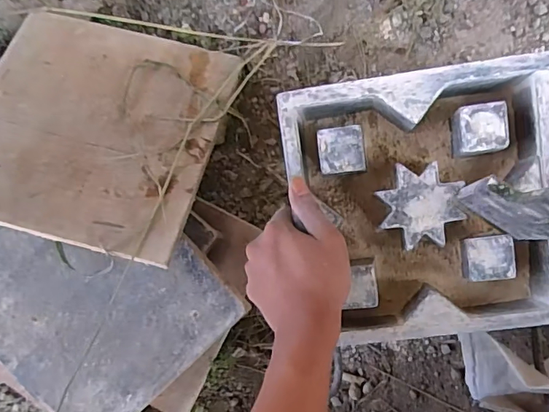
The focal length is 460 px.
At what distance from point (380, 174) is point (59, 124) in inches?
12.99

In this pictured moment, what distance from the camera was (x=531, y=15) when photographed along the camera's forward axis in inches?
19.79

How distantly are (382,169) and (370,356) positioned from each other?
23.3 cm

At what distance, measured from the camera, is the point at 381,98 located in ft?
1.303

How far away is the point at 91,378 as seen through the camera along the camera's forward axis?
0.507 metres

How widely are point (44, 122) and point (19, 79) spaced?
0.064 metres

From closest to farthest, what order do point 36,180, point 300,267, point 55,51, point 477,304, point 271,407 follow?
point 271,407
point 300,267
point 477,304
point 36,180
point 55,51

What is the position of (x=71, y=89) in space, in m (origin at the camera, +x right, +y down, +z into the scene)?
(-0.210, -0.118, 0.529)

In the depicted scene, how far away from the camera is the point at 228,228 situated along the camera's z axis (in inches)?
21.13

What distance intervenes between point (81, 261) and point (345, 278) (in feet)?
0.961

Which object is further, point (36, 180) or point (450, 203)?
point (36, 180)

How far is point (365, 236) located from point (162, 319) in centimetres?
23.4

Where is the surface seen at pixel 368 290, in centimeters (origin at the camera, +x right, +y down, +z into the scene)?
(8.5, 7.7, 40.0)

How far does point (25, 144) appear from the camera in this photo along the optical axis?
1.636 feet

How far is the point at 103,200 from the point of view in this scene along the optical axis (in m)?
0.469

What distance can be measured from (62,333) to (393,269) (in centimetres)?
36.4

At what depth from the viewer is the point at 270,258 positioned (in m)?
0.394

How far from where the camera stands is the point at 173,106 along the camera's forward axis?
0.518 meters

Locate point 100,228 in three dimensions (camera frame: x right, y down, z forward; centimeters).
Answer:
(-16.3, 2.5, 45.6)

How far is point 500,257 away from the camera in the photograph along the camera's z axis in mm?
382

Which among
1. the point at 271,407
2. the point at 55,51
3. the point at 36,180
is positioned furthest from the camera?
the point at 55,51

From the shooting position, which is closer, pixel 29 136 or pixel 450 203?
pixel 450 203

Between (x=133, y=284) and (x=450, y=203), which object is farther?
(x=133, y=284)
